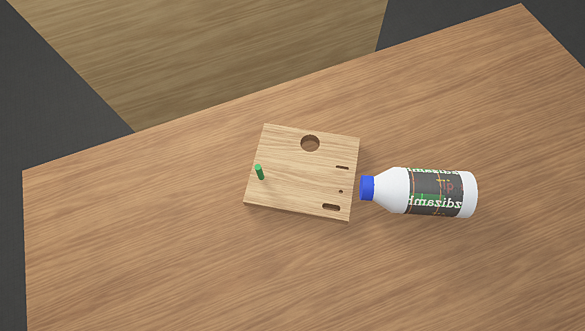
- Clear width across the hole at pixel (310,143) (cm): 2.6
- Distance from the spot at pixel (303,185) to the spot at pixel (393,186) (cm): 10.7
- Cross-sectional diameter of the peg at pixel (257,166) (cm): 0.8
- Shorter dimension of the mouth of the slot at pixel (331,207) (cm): 0.8
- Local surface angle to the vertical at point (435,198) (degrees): 55
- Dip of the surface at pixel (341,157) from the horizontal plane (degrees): 0
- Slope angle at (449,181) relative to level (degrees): 11
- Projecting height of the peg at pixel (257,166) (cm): 3.3
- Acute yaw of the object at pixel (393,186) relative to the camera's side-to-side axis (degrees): 5
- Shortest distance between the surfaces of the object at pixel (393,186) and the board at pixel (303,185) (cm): 0.7
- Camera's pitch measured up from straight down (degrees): 24
